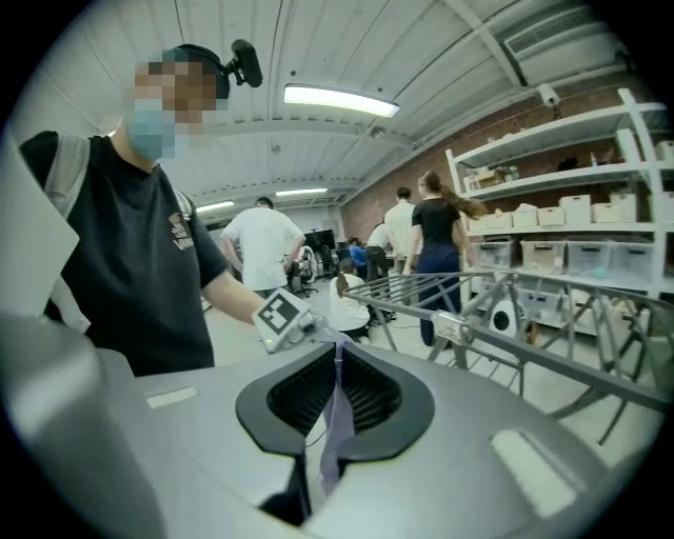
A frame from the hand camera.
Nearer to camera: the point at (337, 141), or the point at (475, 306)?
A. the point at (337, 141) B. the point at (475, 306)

B

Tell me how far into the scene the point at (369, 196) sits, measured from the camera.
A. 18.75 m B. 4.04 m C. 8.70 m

B

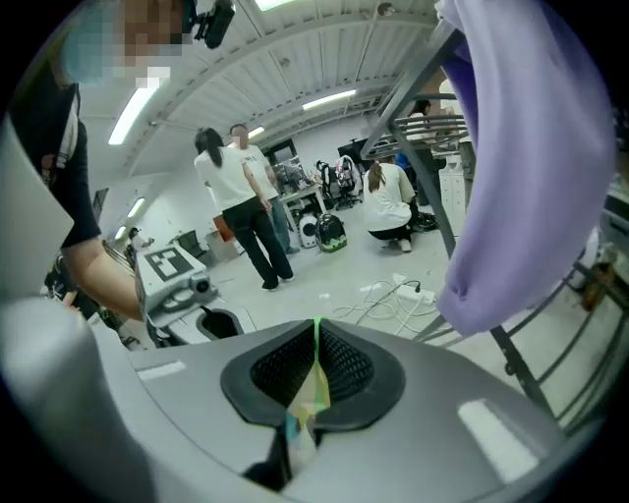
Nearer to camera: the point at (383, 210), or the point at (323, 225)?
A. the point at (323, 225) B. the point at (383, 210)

B

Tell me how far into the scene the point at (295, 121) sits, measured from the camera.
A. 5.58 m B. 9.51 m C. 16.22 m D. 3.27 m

D

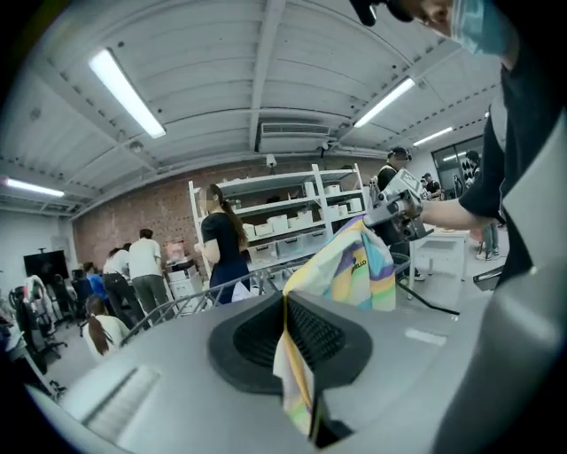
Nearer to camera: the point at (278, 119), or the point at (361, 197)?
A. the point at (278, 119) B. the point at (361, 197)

A

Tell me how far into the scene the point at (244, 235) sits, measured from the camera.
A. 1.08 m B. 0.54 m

A

